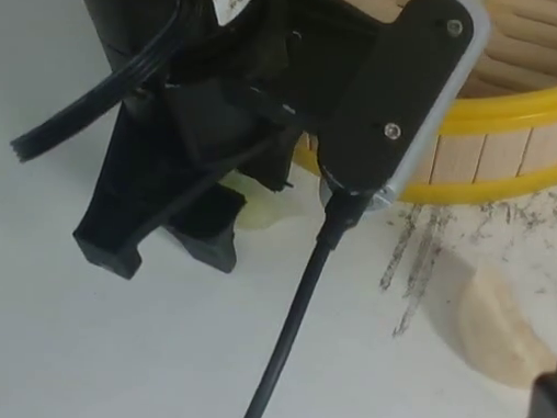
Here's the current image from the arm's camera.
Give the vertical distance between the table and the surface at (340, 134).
5.3 inches.
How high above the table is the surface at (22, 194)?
0.0 inches.
